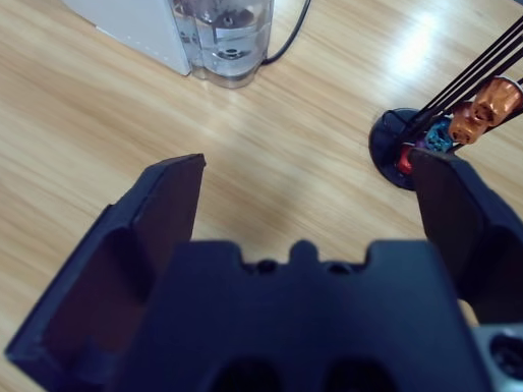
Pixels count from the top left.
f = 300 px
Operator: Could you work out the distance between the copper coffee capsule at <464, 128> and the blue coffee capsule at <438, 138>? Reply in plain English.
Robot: ~3.4 centimetres
